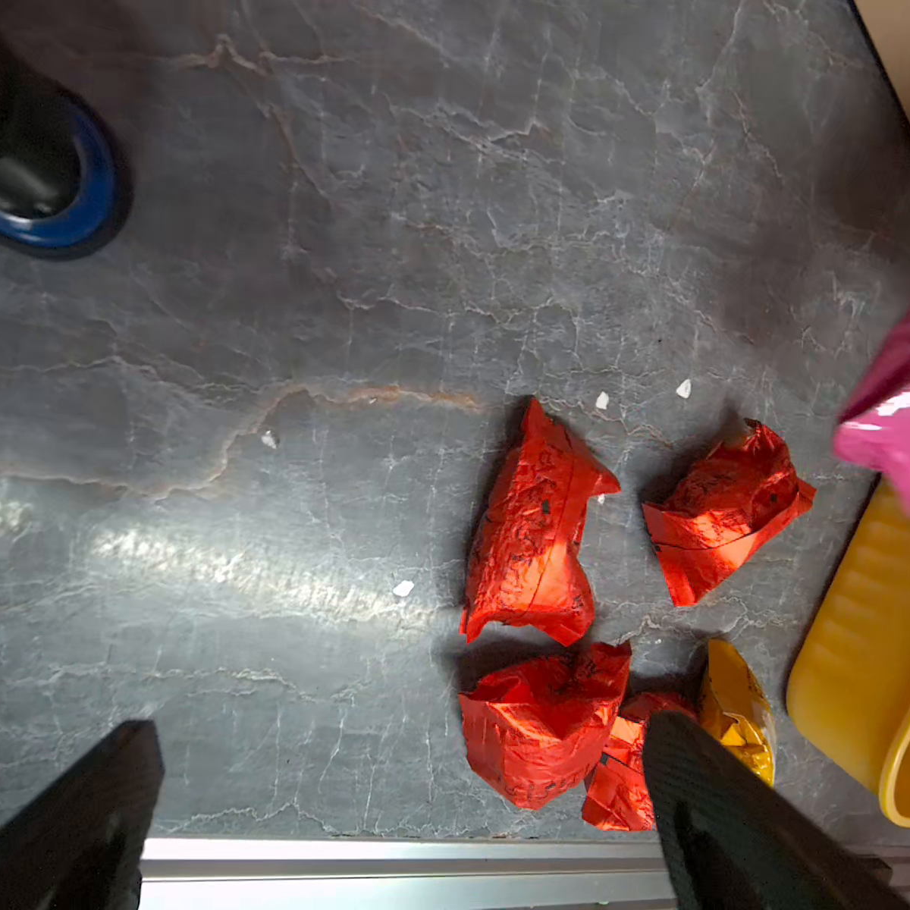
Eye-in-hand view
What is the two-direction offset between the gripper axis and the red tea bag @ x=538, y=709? right by 5.6 cm and down by 9.7 cm
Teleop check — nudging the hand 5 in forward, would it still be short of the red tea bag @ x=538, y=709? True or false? false
